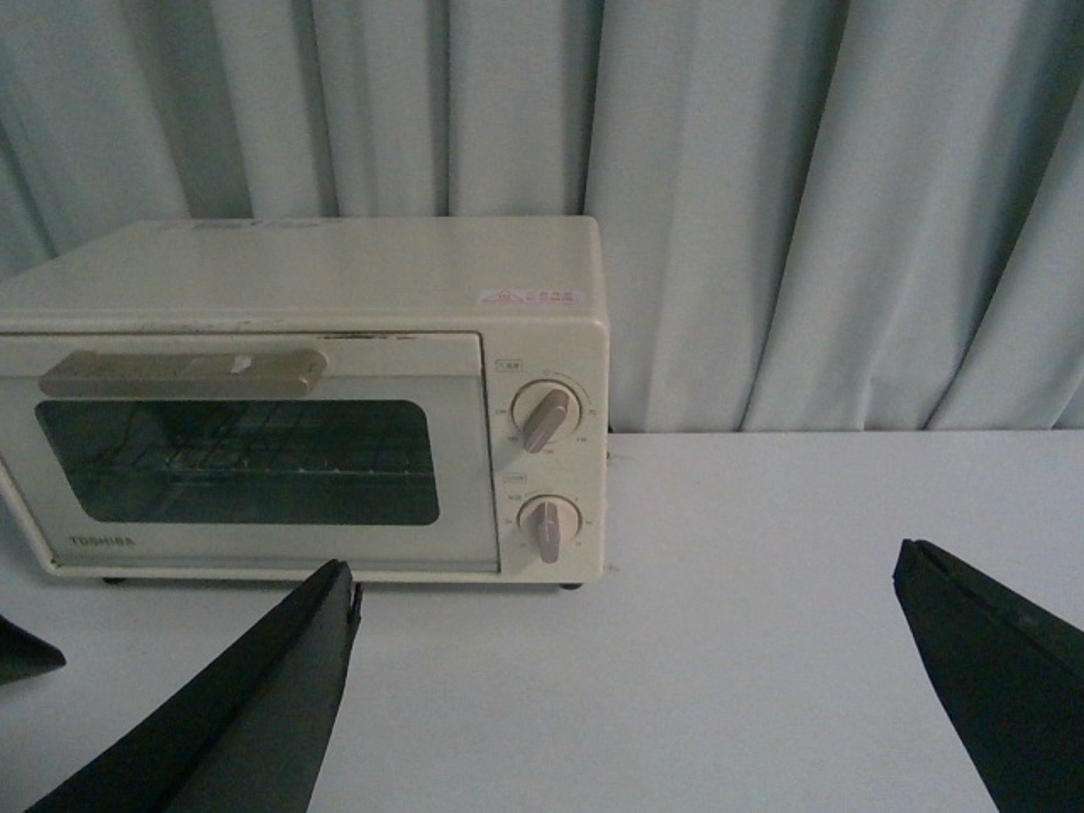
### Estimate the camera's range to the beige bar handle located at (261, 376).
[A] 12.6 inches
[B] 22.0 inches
A

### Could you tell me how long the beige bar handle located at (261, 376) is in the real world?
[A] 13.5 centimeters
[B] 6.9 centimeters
A

